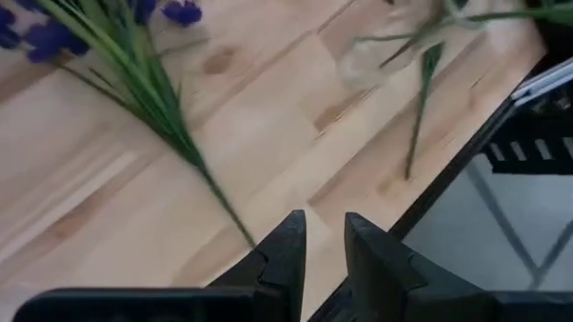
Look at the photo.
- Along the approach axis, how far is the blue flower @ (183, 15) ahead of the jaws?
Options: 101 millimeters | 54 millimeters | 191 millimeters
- 191 millimeters
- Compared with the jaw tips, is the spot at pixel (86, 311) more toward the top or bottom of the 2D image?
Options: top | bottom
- bottom
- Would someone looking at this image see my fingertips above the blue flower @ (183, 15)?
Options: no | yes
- no
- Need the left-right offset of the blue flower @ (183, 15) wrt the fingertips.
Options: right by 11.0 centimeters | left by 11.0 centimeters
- left by 11.0 centimeters
